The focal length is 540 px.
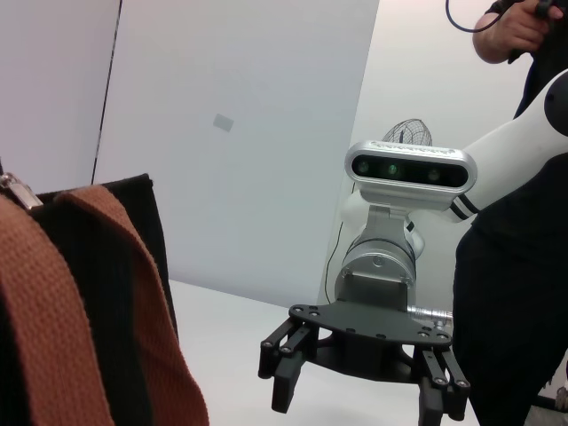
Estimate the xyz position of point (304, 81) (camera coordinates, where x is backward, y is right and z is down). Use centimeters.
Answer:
(-83.1, 4.1, -20.6)

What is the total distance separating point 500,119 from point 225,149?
175.9cm

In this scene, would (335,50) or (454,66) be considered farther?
(454,66)

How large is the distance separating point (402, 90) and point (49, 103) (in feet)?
5.743

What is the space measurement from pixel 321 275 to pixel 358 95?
29.2 cm

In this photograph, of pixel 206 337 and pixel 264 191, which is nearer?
pixel 206 337

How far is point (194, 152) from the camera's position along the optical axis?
0.848 meters

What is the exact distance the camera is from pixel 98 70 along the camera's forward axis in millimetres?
822

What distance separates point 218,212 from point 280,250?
4.62 inches

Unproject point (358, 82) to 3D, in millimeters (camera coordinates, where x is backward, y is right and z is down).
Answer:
(-835, 123, -204)

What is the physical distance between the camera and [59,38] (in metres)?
0.728

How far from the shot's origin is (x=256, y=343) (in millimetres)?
676

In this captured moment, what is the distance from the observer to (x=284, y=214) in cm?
86.4

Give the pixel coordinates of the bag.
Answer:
(134, 294)

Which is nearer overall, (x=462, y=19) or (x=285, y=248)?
(x=285, y=248)

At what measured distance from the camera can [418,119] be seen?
225.6 centimetres

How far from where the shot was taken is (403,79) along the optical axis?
2233 millimetres

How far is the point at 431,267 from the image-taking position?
7.500 feet
